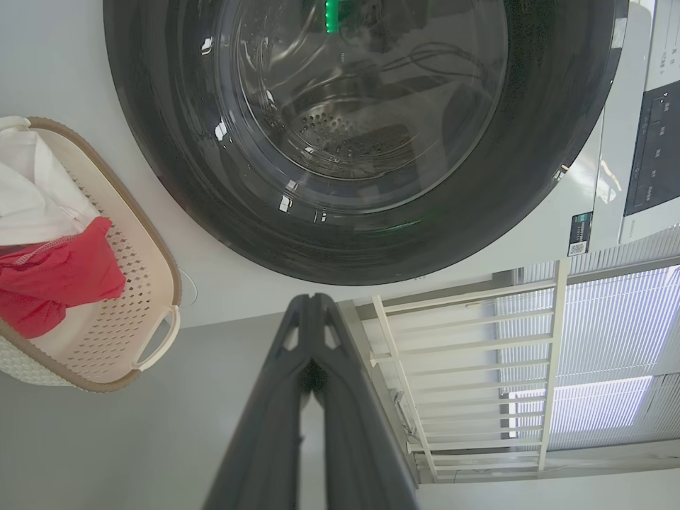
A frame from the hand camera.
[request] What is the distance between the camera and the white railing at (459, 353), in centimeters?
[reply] Looks like 186.2 cm.
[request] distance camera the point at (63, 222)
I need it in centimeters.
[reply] The depth is 35.2 cm.
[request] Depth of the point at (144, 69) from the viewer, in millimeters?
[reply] Estimated at 350 mm.
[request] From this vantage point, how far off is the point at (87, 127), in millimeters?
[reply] The camera is 430 mm from the point at (87, 127).
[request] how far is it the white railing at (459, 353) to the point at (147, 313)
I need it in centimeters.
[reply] Approximately 170.7 cm.
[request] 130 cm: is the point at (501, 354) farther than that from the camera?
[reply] Yes
